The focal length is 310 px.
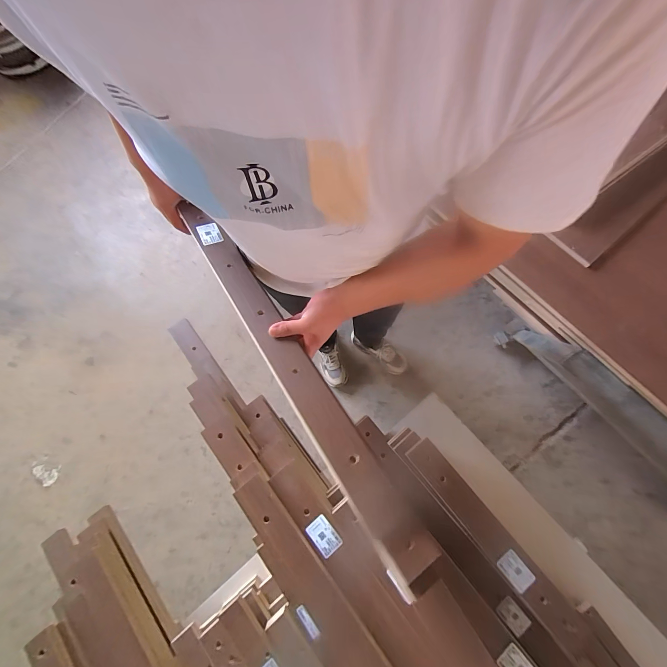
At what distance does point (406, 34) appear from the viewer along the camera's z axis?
161mm

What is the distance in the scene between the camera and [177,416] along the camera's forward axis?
1.381m

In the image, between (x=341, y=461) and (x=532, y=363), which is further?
(x=532, y=363)

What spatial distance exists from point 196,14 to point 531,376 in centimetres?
162.4

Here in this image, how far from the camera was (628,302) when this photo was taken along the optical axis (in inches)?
35.55

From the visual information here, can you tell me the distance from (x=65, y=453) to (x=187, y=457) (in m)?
0.509

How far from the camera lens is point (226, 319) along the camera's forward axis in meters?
1.442

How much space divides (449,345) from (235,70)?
145.1 cm

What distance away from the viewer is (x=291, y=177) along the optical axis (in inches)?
10.14

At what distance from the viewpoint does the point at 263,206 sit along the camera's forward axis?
0.951ft

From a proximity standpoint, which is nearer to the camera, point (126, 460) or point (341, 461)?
point (341, 461)

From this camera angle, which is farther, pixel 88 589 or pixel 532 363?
pixel 532 363

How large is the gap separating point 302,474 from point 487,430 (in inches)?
41.41

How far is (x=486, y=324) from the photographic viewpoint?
4.915 feet

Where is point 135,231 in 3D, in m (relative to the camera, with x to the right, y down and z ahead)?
(-1.144, -0.586, 1.811)

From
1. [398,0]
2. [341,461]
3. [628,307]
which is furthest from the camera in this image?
[628,307]

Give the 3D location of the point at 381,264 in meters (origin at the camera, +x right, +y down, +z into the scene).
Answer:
(0.070, -0.100, 0.456)

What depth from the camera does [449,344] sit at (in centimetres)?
148.9

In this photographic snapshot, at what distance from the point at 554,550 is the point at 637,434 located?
2.167 feet

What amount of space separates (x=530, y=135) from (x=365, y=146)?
10.9 centimetres

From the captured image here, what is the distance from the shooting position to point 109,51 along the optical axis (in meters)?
0.197

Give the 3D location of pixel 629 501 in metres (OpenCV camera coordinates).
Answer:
(1.141, 0.647, 1.210)

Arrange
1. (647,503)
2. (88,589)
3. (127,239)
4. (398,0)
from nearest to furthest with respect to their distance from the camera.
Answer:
(398,0)
(88,589)
(647,503)
(127,239)
